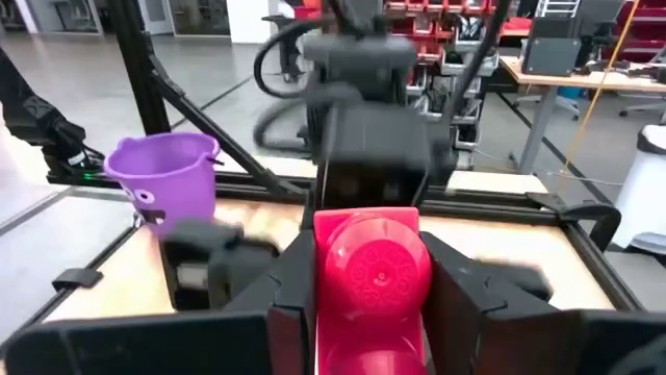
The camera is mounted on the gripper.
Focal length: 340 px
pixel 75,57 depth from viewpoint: 4.771m
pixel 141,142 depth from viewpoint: 0.551m
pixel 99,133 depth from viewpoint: 2.638m
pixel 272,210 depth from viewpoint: 0.604m
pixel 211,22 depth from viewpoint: 5.211m
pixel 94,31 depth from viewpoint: 5.266m
